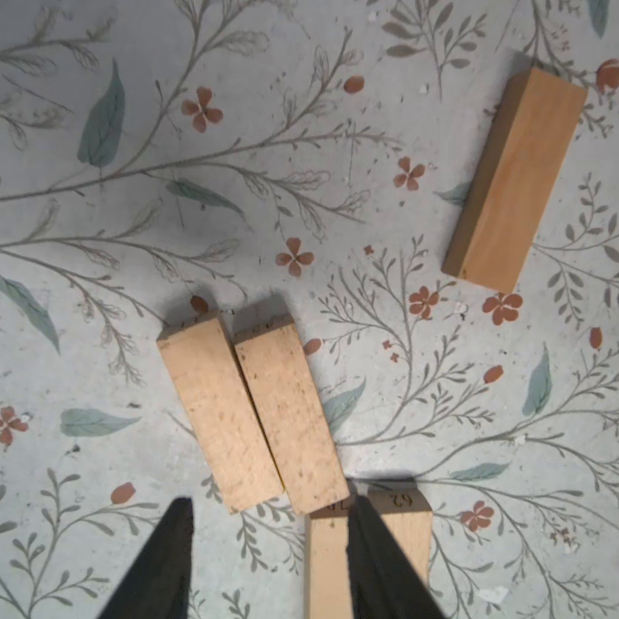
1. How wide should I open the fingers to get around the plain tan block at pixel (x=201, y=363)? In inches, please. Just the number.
1.0
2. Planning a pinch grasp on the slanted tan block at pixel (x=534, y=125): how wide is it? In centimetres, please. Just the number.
2.8
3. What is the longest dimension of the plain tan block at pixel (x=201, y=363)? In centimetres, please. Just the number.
7.4
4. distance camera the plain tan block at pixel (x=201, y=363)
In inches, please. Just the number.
5.9
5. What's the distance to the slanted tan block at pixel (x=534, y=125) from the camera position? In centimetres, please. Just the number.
14.8
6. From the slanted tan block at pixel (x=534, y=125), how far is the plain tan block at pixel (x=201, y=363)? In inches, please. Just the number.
5.8
